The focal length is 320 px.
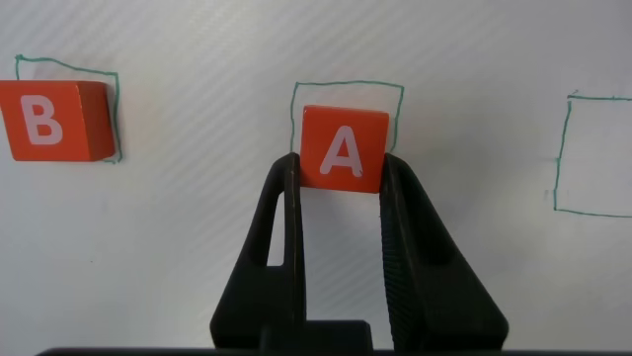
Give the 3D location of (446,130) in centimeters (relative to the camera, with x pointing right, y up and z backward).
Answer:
(5.5, 1.9, -12.7)

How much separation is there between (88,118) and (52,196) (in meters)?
0.05

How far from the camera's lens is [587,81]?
122mm

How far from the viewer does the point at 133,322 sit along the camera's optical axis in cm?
15.2

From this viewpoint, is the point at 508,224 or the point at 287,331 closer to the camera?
the point at 287,331

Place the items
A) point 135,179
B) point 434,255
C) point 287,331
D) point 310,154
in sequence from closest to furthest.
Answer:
point 287,331 < point 434,255 < point 310,154 < point 135,179

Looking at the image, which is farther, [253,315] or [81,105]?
[81,105]

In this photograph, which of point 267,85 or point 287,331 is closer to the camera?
point 287,331

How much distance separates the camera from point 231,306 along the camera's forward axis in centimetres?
6.9

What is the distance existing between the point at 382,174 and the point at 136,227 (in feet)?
0.35

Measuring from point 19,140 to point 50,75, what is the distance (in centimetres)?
2.8

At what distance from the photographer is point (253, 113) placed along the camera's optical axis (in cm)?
12.7

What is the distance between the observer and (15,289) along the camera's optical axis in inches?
5.84

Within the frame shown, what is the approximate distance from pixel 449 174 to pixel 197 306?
0.13 meters

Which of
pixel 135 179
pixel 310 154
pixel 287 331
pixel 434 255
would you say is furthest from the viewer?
pixel 135 179

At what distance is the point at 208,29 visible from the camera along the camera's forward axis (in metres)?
0.12

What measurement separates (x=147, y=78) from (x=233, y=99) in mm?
34

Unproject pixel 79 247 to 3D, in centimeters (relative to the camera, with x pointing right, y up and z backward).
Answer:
(-10.4, -3.2, -14.3)

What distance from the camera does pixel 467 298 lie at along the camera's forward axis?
0.226 feet

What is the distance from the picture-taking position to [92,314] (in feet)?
0.50

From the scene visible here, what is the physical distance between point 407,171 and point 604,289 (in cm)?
12.1

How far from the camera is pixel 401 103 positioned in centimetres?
12.5

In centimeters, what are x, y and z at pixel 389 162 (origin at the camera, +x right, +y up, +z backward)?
(2.7, 0.5, -10.9)
